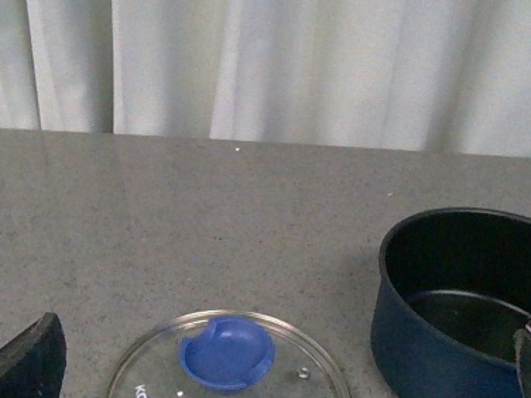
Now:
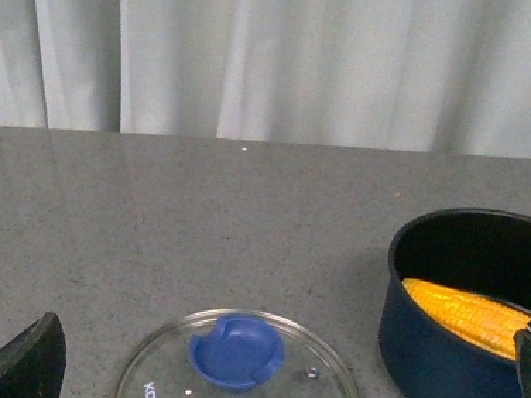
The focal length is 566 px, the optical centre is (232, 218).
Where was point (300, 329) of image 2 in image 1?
[291, 330]
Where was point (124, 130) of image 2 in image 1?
[118, 131]
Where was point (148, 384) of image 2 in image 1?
[140, 386]
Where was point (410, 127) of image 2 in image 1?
[403, 127]
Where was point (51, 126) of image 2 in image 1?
[44, 127]
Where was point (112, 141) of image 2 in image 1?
[105, 142]
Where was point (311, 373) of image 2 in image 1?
[302, 373]
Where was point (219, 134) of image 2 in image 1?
[212, 135]
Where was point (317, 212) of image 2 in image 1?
[309, 212]
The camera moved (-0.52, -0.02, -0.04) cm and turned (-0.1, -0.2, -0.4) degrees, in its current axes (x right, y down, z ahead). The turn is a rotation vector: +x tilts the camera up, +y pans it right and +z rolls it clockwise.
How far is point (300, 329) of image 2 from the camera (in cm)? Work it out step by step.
Same point in image 1: (291, 330)
Lens distortion: small
Without the rotation = (291, 330) rotated by (0.1, 0.2, 0.4) degrees = (292, 329)
Shift in x = 292 - 300 = -8 px, too small to triangulate
Estimated depth ≈ 43.6 cm
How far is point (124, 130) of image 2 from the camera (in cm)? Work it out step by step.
Same point in image 1: (118, 131)
Lens distortion: small
Without the rotation = (118, 131) rotated by (0.1, 0.2, 0.4) degrees = (121, 129)
Shift in x = 121 - 124 = -3 px, too small to triangulate
Estimated depth ≈ 74.3 cm
